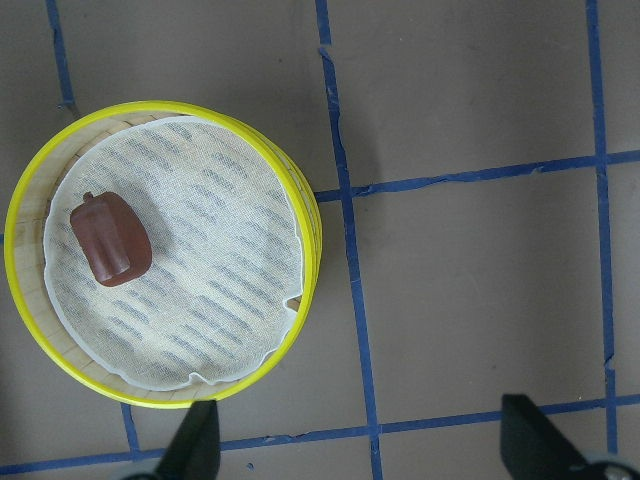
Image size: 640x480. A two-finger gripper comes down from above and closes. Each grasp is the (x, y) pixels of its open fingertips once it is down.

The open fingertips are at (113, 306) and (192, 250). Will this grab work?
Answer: No

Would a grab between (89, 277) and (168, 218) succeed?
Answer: Yes

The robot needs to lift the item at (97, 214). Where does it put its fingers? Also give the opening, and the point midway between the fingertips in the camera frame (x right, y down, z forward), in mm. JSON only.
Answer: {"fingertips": [[72, 249], [174, 226]], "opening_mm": 79, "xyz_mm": [-146, -2, 342]}

